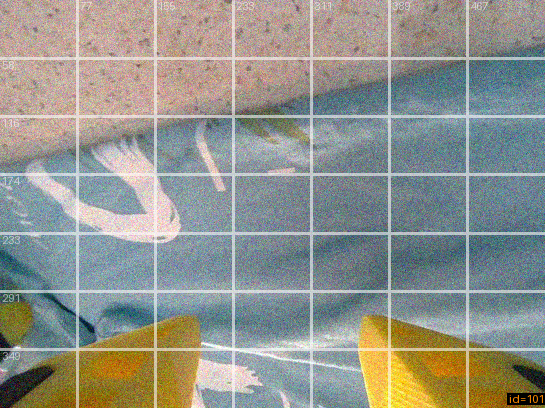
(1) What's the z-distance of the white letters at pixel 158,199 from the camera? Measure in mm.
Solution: 183
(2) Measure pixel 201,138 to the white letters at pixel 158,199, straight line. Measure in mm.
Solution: 50
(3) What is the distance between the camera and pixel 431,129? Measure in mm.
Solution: 114
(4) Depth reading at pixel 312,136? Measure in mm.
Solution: 133
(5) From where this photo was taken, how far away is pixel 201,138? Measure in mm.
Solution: 154
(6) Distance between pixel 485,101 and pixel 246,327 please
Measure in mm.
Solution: 163
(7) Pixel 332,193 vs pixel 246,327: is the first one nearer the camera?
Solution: Yes.
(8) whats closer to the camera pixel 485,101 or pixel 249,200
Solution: pixel 485,101
